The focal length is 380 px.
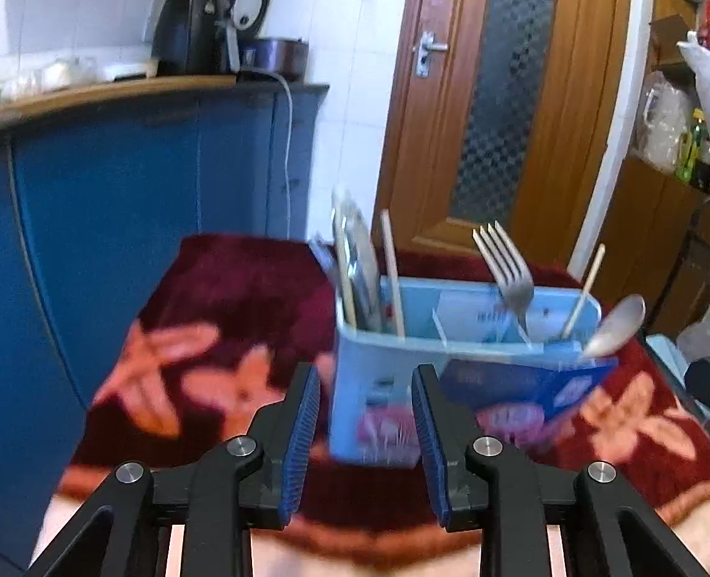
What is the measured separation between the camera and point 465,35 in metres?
1.11

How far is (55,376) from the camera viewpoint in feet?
1.66

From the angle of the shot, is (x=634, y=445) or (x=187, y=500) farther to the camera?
(x=634, y=445)

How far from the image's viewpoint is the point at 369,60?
1.26 metres

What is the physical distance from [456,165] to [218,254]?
1.15 metres

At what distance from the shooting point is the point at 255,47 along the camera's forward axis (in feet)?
3.61

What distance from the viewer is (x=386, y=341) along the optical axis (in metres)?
0.19

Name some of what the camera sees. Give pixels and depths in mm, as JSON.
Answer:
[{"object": "wooden countertop", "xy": [131, 91], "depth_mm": 502}, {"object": "wooden door", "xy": [506, 64], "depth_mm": 1129}]

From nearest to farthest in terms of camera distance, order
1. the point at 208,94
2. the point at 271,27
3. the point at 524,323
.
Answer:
the point at 524,323 < the point at 208,94 < the point at 271,27

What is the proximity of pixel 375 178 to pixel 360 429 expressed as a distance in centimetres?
138.1

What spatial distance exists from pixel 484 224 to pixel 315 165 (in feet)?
2.42

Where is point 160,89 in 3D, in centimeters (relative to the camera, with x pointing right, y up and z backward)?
(-36.5, 36.4, -56.8)

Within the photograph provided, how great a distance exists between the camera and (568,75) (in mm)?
1080

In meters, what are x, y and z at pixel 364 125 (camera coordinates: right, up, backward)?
(0.033, 0.638, -1.399)

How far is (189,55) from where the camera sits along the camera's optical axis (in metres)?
0.84

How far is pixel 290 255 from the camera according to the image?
474 mm

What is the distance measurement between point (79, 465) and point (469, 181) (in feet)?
4.77

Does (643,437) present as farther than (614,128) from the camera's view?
No
